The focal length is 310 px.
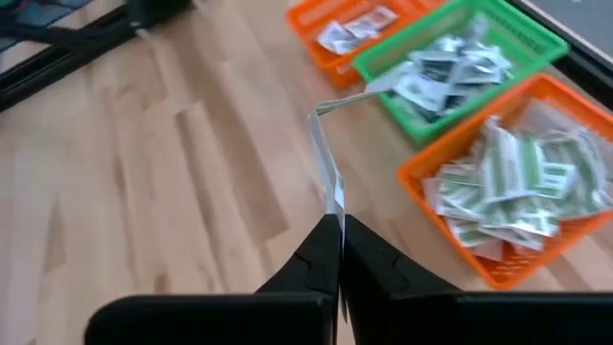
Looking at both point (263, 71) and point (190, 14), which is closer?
point (263, 71)

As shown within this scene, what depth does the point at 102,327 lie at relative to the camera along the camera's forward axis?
35mm

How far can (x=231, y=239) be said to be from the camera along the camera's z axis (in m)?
0.329

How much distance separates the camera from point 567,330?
0.118ft

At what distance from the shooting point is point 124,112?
0.457 m

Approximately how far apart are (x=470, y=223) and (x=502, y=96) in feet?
0.374

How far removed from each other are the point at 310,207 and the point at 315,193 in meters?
0.016

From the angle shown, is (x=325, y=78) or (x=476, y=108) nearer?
(x=476, y=108)

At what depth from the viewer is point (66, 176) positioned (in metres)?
0.431

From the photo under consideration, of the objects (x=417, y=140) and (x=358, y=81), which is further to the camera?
(x=358, y=81)

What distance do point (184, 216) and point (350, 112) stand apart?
22.5cm

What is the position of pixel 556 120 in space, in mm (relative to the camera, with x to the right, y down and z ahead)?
(203, -43, 255)

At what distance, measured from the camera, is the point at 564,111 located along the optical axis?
0.251 metres

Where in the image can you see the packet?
(334, 203)

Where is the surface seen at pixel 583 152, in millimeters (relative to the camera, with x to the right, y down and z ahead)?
(209, -15, 236)

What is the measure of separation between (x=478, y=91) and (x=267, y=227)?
0.241m

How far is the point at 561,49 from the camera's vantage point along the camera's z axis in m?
0.258

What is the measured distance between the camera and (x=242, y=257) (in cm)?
31.7
